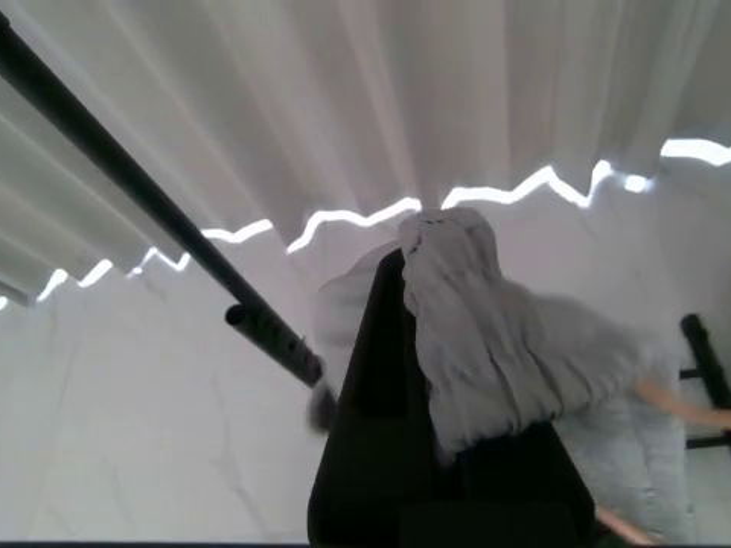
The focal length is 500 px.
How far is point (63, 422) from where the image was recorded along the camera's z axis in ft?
4.609

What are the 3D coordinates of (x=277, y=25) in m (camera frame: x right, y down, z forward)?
(-0.165, -0.472, 0.936)

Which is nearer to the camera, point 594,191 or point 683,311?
point 683,311

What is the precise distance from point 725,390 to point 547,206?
0.599 m

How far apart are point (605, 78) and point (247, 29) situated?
737 millimetres

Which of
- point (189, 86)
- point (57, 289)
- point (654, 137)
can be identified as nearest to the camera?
point (189, 86)

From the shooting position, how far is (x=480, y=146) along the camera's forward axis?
123.3cm

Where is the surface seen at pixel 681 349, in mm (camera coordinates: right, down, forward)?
(714, 171, 1086)

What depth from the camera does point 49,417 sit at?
56.05 inches

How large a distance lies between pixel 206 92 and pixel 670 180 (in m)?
1.177

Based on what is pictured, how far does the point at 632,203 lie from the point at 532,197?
25.6 centimetres

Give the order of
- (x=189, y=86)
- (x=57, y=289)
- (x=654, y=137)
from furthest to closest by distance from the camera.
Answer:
(x=57, y=289) → (x=654, y=137) → (x=189, y=86)

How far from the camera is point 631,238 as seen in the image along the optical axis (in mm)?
1236

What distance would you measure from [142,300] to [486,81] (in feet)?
3.820

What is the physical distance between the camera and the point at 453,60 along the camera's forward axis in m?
1.020

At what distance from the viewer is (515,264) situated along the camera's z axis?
127.5 cm

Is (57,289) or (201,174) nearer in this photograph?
(201,174)

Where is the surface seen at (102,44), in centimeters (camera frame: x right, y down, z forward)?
(-49.4, -43.2, 93.4)

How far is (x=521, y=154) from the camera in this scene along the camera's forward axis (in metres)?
1.250

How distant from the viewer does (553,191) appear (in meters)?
1.343

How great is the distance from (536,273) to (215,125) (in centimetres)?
85.6

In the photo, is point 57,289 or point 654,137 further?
point 57,289

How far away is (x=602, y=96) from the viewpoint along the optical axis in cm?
105.5
